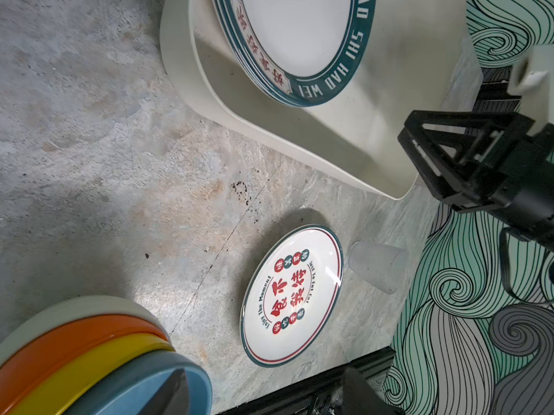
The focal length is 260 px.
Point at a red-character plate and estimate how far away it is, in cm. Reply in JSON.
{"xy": [295, 284], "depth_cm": 39.0}
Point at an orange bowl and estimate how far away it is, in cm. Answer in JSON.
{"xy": [70, 340], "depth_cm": 14.5}
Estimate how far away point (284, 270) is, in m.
0.366
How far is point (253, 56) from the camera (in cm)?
21.2
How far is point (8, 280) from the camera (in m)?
0.184
